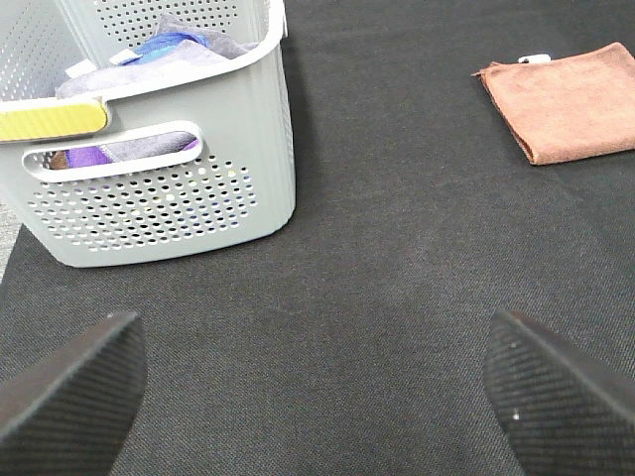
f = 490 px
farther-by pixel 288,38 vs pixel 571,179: 0.21 m.
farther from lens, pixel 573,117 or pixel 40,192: Pixel 573,117.
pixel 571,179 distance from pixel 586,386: 0.43 m.
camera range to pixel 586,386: 0.08 m.
